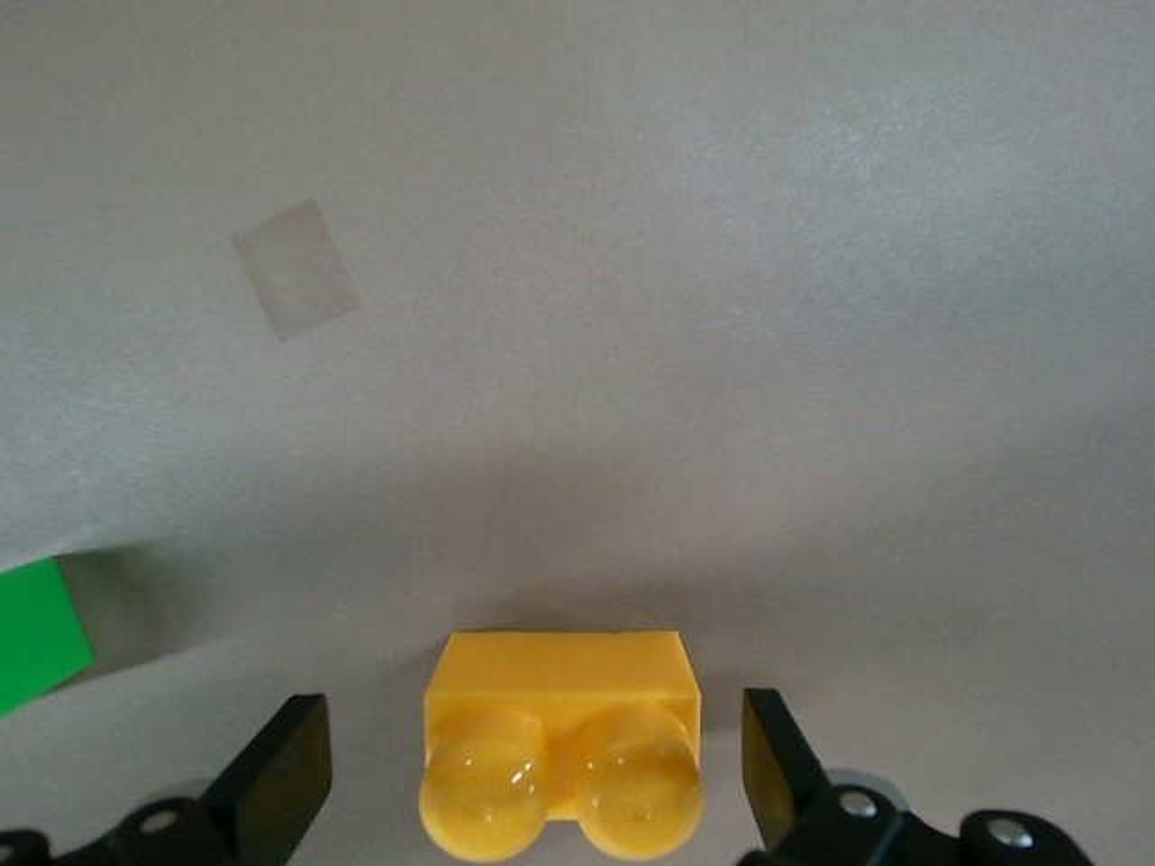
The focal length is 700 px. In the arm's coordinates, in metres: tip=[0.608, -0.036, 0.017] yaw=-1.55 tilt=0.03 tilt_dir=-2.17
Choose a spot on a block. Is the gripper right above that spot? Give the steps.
Block: pixel (551, 726)
Spot straight below the gripper: (539, 705)
Offset right in the image ~ 0.003 m
Offset up in the image ~ -0.001 m
Image right, in the arm's axes = (cos(yaw), sin(yaw)) = (cos(-1.55), sin(-1.55)) = (0.021, -1.000)
Image up, in the arm's axes = (-sin(yaw), cos(yaw)) = (1.000, 0.021)
Move = offset right * image right + offset up * image up = 0.003 * (0.021, -1.000) + (-0.001) * (1.000, 0.021) = (-0.001, -0.003) m
Goal = tip + move = (0.608, -0.036) + (-0.001, -0.003) = (0.607, -0.039) m
Length of the move = sqrt((-0.001)**2 + (-0.003)**2) = 0.003 m
Lined up (within 0.02 m)? 0.003 < 0.02, so yes
